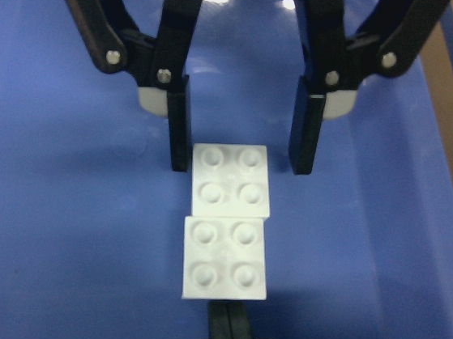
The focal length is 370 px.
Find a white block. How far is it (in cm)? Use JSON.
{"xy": [224, 248], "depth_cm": 14.5}
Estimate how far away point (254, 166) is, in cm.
15.6
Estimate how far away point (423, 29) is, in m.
0.12
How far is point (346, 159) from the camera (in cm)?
18.2
